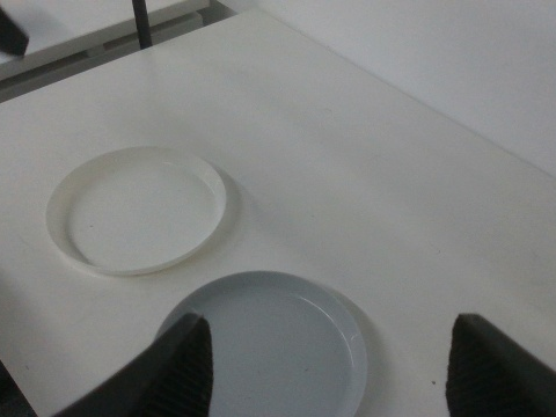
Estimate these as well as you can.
Question: the white bowl at [139, 209] further than 30 centimetres from cam
(yes/no)
Answer: yes

Question: How far away from the viewer does point [492, 200] sit? Use a full sentence.
Answer: Seen from the camera, point [492, 200] lies at a depth of 61.8 centimetres.

Question: Does point [118, 24] or the grey bowl at [266, 341] sit farther from the camera? Use a full sentence.
Answer: Depth comparison of point [118, 24] and the grey bowl at [266, 341]: the farther is point [118, 24].

Question: From where this photo was taken, how far away is point [482, 379]? Tell me briefly.
Answer: The z-distance from the camera to point [482, 379] is 9.8 centimetres.

Question: Let me check the distance from the grey bowl at [266, 341] to the white bowl at [139, 209]. Use a full sentence.
Answer: The grey bowl at [266, 341] and the white bowl at [139, 209] sit about 22.3 centimetres from each other.

Question: Could you check if point [85, 101] is closer to the camera than 30 centimetres? (yes/no)
Answer: no

Question: Does point [432, 343] appear deeper in the image than point [313, 19]? (yes/no)
Answer: no

